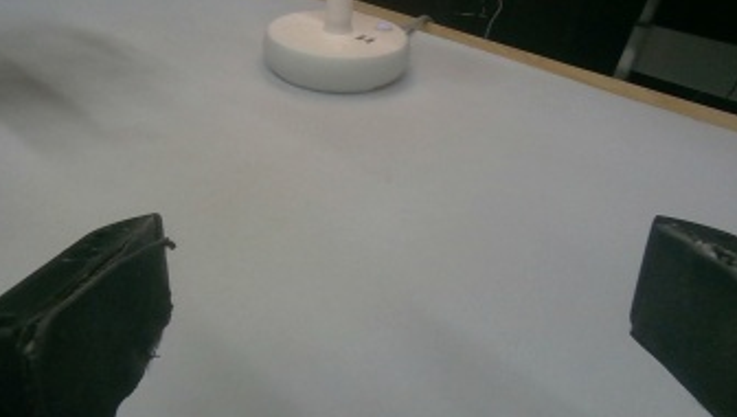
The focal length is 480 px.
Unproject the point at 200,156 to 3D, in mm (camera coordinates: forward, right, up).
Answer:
(275, -98, 30)

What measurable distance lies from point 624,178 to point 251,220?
22.9cm

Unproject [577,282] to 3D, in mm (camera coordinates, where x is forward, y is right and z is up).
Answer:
(225, 97, -34)

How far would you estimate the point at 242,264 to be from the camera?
21.1 centimetres

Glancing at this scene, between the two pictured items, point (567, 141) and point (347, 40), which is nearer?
point (567, 141)

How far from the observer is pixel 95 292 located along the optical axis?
0.213 ft

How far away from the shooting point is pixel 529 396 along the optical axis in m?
0.175

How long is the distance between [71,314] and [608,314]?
0.210 m

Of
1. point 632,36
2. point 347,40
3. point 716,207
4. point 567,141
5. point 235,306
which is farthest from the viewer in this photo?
point 632,36

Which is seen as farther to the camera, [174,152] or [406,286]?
[174,152]

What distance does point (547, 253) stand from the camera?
0.239 m

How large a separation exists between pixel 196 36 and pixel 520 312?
36.7cm

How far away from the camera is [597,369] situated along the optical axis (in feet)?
0.614

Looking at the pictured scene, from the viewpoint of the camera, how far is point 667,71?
1980 millimetres

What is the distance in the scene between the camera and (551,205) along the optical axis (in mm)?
272

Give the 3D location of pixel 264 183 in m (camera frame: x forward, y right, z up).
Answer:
(0.261, -0.057, 0.014)

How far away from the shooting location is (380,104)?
350 mm

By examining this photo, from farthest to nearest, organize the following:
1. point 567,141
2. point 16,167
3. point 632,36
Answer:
1. point 632,36
2. point 567,141
3. point 16,167

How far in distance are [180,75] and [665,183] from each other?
0.343 meters

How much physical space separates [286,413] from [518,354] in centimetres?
9.2

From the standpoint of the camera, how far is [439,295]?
8.24 inches

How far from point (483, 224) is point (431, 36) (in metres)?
0.293

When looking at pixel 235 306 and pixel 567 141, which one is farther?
pixel 567 141
